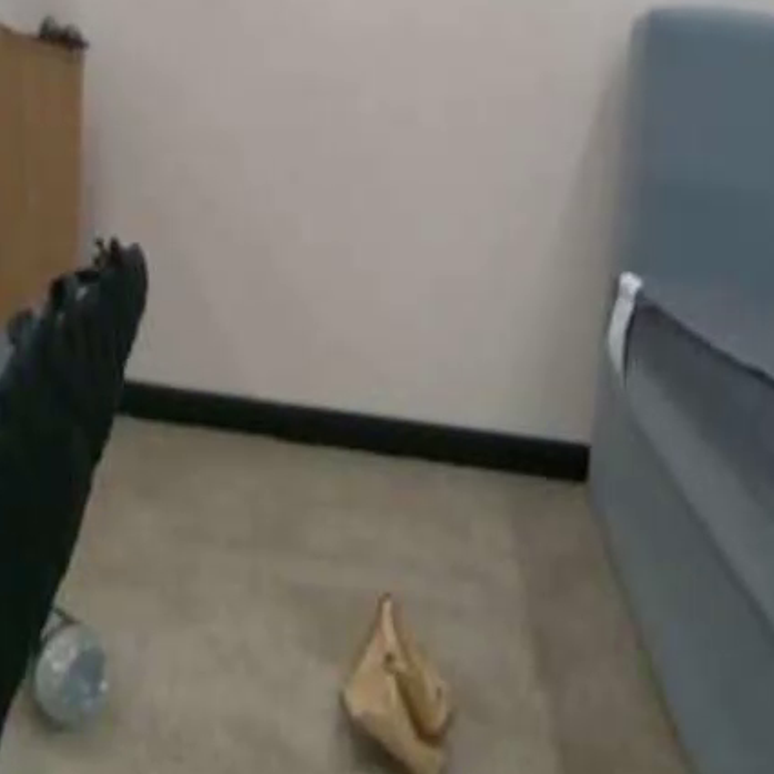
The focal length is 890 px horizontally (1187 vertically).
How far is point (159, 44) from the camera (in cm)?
138.6
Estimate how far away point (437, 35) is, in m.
1.390
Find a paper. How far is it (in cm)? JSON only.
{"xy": [397, 698], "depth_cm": 78.0}
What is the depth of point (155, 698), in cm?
81.7
